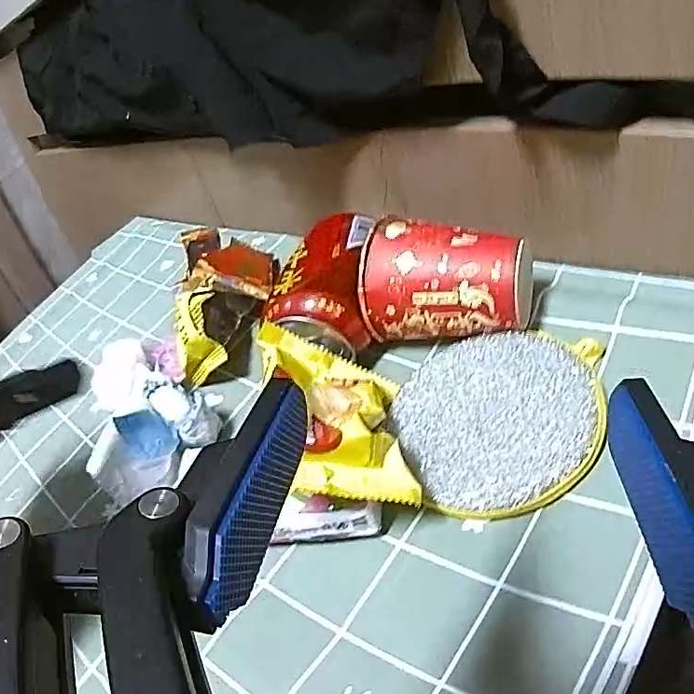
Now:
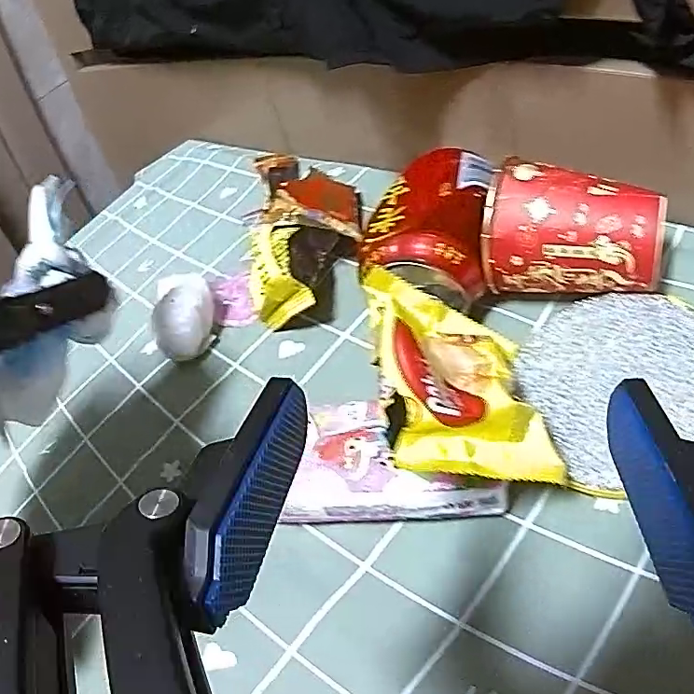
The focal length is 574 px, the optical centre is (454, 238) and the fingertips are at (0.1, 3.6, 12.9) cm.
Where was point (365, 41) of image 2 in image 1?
[263, 121]
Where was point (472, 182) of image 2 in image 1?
[357, 242]
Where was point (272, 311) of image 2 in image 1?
[195, 368]
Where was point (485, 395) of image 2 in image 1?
[343, 427]
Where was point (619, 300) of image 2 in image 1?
[489, 340]
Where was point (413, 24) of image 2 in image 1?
[302, 102]
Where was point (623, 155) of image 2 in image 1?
[494, 207]
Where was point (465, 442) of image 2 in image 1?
[324, 467]
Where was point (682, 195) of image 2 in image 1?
[554, 237]
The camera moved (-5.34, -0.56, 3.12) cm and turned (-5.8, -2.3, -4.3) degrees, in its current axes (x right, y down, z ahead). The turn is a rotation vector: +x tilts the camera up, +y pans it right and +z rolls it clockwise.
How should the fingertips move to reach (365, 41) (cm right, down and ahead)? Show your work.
Same point in image 1: (263, 121)
Lens distortion: too large to triangulate
Estimated depth ≈ 32.4 cm
Right of the camera ≈ -5.3 cm
Down from the camera ≈ -11.7 cm
From the fingertips = (right, down, depth) - fingertips = (-5.3, -11.7, 32.4) - (0.1, 3.6, 12.9) = (-5.4, -15.3, 19.5) cm
Between the fingers? no
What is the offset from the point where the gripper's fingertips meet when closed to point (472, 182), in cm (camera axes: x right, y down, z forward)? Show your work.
Same point in image 1: (357, 242)
Lens distortion: small
With the camera's turn undone = (357, 242) rotated by (5.8, 2.3, 4.3) degrees = (382, 177)
Parallax in x = 382 - 472 = -90 px
Pixels from centre = 382 - 454 = -72 px
Depth = (focal length · move right - pixels from centre · move ahead) / parallax = (574 · (-5.34) - (-72) · 3.12) / (-90) = (-3065.16 - (-224.64)) / (-90) = -2840.52 / (-90) = 31.6 cm
Right of the camera = (x - centre x) · depth / focal length = (472 - 454) · 31.6 / 574 = 1.0 cm
Down from the camera = (y - centre y) · depth / focal length = (182 - 238) · 31.6 / 574 = -3.1 cm
From the fingertips = (right, down, depth) - fingertips = (1.0, -3.1, 31.6) - (0.1, 3.6, 12.9) = (0.9, -6.7, 18.7) cm
Between the fingers? no
